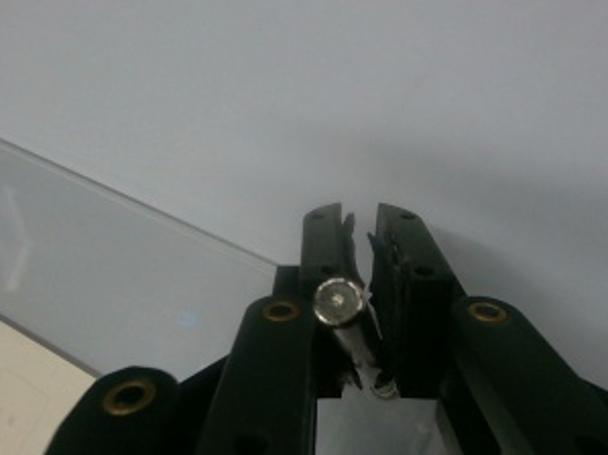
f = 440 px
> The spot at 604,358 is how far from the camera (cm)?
10.1
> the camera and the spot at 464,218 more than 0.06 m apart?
yes
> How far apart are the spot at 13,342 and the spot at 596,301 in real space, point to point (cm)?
17.5
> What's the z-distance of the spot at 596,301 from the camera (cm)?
10.7
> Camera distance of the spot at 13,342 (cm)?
14.9
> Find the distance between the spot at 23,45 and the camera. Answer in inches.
9.5
